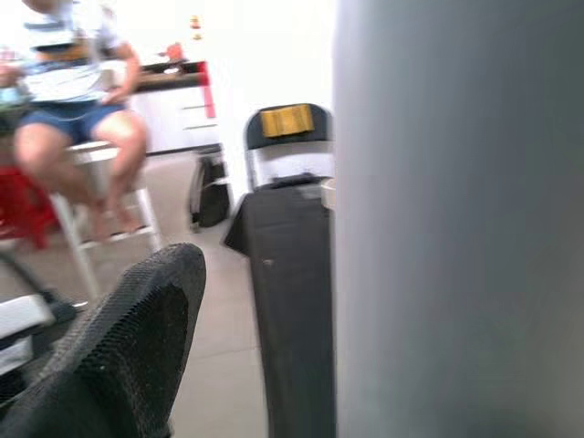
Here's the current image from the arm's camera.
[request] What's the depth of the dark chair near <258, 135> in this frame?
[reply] Relative to the camera, the dark chair near <258, 135> sits at a depth of 876 mm.
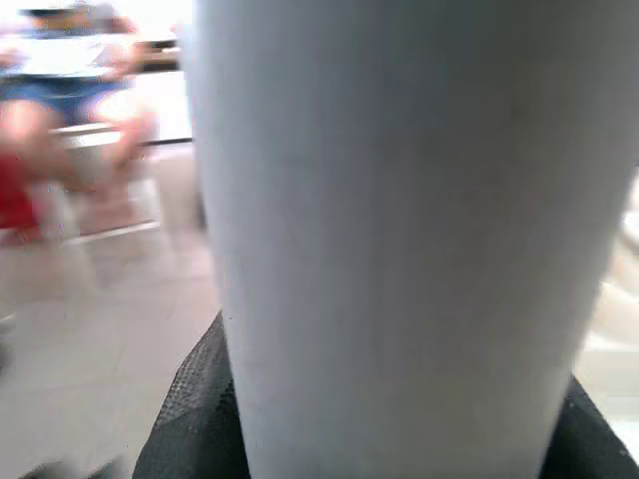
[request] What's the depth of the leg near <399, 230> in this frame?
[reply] Relative to the camera, the leg near <399, 230> sits at a depth of 49 mm.
